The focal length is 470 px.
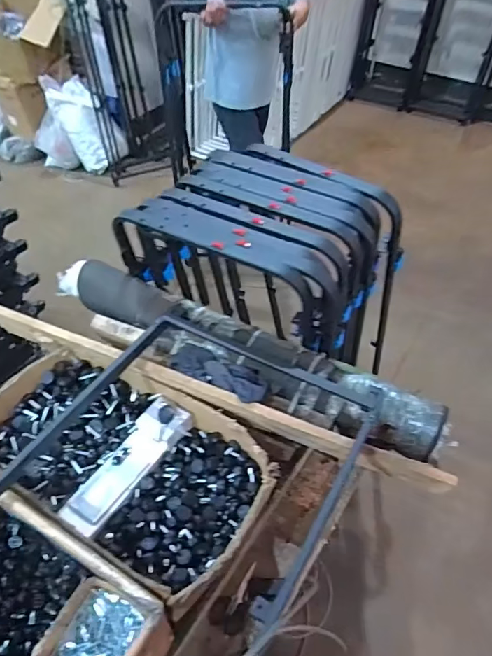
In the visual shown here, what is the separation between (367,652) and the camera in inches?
51.62

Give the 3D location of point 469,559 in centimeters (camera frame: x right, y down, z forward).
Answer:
(78.2, 81.2, 156.4)

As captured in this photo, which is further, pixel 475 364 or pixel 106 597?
pixel 475 364

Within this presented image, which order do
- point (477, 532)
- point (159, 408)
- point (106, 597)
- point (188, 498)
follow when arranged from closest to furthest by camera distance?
point (106, 597), point (188, 498), point (159, 408), point (477, 532)

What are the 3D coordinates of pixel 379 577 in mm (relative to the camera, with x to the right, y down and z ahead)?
(435, 810, 1442)

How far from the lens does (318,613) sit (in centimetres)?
134.1

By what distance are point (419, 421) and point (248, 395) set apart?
0.330 m

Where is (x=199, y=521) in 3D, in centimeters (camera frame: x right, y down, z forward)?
(-8.6, 36.3, 84.1)

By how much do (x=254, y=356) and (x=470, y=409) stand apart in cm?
124.4

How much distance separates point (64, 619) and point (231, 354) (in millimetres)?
569

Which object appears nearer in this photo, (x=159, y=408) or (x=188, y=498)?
(x=188, y=498)

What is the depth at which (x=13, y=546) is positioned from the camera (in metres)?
0.804

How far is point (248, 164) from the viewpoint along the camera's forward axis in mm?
1210

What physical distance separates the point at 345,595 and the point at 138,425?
91.2 centimetres

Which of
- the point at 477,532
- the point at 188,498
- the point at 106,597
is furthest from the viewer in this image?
the point at 477,532

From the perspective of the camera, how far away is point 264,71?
7.315 ft

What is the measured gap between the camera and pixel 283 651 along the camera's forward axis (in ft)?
4.141

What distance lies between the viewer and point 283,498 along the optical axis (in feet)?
3.183

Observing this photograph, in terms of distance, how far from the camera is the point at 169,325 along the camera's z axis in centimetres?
99.7

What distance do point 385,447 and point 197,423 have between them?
0.390 meters

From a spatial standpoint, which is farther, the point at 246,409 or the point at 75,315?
the point at 75,315

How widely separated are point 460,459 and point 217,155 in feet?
4.654

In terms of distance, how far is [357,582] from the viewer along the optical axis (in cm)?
140.1
